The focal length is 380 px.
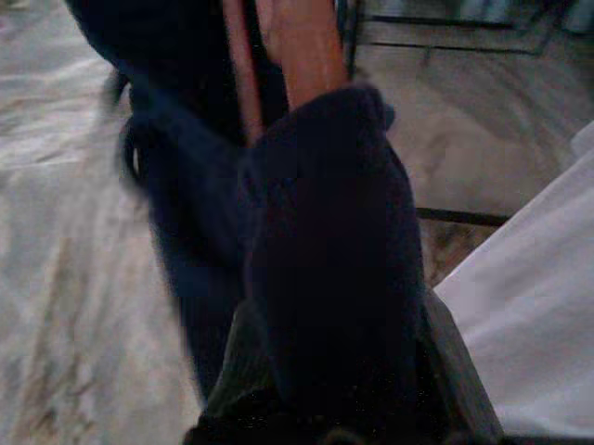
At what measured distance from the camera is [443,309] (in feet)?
0.206

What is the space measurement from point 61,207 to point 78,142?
0.224m

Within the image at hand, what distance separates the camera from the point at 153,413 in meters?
0.691

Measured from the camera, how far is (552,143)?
3.302 feet

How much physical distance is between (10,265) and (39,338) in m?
0.211

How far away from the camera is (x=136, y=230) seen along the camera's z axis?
2.974 feet

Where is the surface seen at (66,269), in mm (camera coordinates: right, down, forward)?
(-528, 118, 856)

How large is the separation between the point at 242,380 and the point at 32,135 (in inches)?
51.41

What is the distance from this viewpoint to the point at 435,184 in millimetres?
940

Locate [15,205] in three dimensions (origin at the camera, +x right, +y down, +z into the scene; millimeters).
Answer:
(-718, -32, 954)

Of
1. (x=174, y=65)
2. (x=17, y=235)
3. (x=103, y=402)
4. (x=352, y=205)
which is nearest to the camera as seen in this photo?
(x=352, y=205)

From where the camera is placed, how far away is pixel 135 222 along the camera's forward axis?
0.918 metres

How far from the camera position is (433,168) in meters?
0.965

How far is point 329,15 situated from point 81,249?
966 mm

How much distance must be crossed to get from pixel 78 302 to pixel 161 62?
33.71 inches

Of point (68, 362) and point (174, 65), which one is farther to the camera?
point (68, 362)

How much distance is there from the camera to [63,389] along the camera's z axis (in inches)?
28.22

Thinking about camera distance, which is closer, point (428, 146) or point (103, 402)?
point (103, 402)

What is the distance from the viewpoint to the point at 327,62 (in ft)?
0.226

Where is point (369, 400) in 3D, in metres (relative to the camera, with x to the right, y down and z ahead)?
(0.011, 0.027, 0.055)

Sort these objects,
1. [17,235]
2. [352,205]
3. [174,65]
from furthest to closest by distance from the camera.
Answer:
[17,235] → [174,65] → [352,205]

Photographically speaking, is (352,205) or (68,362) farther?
(68,362)
